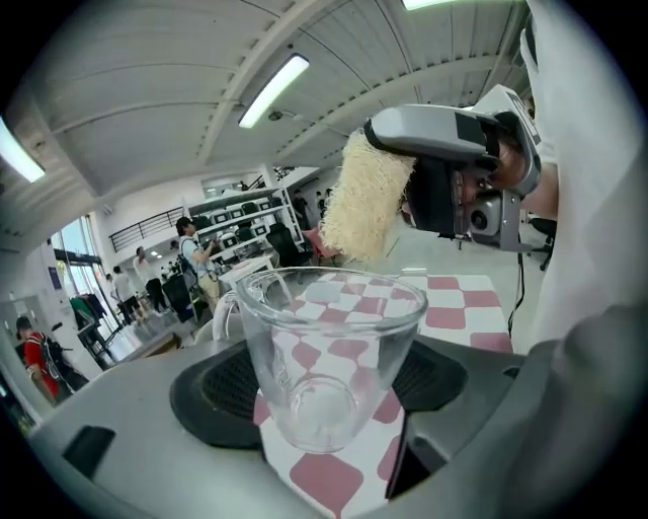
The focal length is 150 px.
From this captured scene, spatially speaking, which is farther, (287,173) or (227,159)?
(287,173)

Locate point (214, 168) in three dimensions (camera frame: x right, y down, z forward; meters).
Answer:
(-2.190, -1.774, 2.364)

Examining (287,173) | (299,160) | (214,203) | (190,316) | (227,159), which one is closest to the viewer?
(190,316)

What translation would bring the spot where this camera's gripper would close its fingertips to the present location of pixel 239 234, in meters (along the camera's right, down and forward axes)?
(-1.476, -0.463, 2.289)

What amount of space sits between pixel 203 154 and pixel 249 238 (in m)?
1.77

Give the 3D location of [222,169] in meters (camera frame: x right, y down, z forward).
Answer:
(-2.094, -1.808, 2.504)

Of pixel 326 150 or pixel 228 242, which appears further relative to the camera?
pixel 326 150

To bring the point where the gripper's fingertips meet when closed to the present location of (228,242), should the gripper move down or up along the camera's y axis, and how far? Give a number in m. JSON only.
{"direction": "up", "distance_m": 0.312}

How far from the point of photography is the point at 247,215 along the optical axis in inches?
98.22

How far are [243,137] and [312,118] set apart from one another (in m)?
1.34

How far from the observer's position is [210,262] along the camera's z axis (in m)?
1.63

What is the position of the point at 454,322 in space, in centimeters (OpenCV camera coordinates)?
(26.8, 13.4, 24.8)

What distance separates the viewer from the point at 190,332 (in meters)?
1.91

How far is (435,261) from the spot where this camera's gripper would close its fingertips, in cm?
251.9

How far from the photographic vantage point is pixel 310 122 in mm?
2433

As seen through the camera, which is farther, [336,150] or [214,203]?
[336,150]

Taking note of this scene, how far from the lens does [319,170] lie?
4.77 meters

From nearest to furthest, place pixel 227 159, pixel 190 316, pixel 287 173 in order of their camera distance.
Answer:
pixel 190 316
pixel 227 159
pixel 287 173

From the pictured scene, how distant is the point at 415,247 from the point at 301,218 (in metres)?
3.04

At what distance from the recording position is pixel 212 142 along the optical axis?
5.475 ft

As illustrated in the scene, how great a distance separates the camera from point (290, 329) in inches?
3.36

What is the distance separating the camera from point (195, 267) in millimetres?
1459

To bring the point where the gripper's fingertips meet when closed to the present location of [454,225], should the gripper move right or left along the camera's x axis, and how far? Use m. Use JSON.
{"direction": "right", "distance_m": 0.114}

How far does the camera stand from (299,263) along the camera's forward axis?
99.95 inches

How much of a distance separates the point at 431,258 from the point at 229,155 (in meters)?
4.25

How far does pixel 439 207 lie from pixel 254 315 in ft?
0.56

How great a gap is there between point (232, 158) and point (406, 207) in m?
3.84
